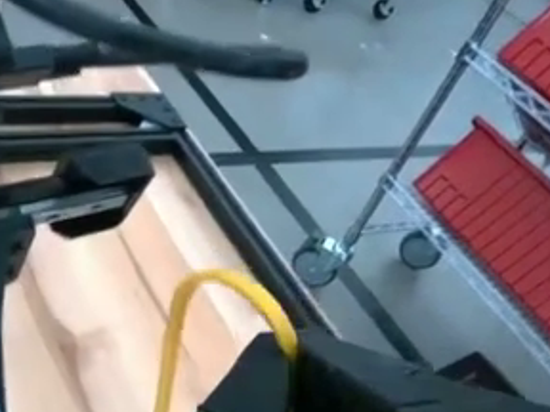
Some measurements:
The image puts the spot at pixel (212, 103) at a depth of 2.23 m.
The depth of the spot at pixel (375, 340) is 1.59 m.
The distance between the lens and the spot at pixel (94, 77) is 0.65 m.
Measured from the camera, the closer of the spot at pixel (71, 164) and the spot at pixel (232, 256) is the spot at pixel (71, 164).
From the look of it, the spot at pixel (472, 182) is 1.37 m from the camera.
